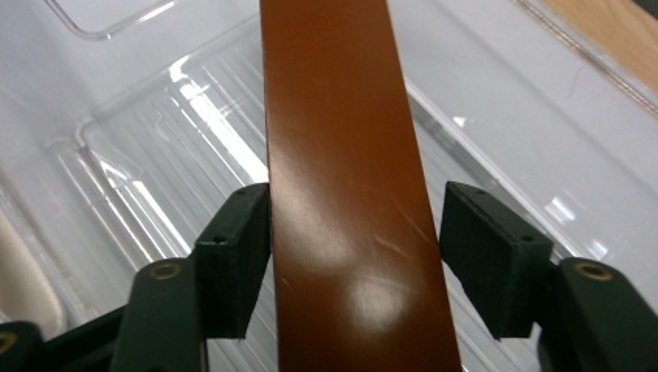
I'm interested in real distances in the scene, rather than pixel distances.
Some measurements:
[request] How far is it from the point at 360,117 over to the point at 55,306? Tell me briefly.
[reply] About 5.7 inches apart.
[request] Tell which is farther away: the point at 58,166 or the point at 270,214. Answer in a sentence.
[reply] The point at 58,166 is the more distant one.
[request] What depth does the camera see the box near 342,146 at? Tell me briefly.
[reply] Depth: 3.7 inches.
